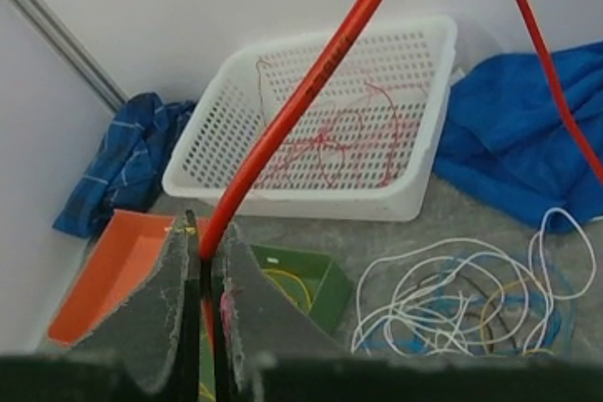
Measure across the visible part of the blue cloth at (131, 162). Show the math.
Physical size ≈ 23.1 cm
Opposite edges: (89, 237), (164, 105)
Size in pixels = √((164 − 89)² + (237 − 105)²) = 152 px
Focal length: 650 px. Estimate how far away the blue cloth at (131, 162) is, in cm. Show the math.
Depth = focal length × physical size ÷ size in pixels = 650 × 23.1 ÷ 152 = 98.8 cm
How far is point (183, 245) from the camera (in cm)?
12.5
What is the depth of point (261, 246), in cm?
75.2
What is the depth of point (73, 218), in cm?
100.1
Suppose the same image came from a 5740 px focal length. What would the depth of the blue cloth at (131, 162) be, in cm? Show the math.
Depth = focal length × physical size ÷ size in pixels = 5740 × 23.1 ÷ 152 = 872.3 cm
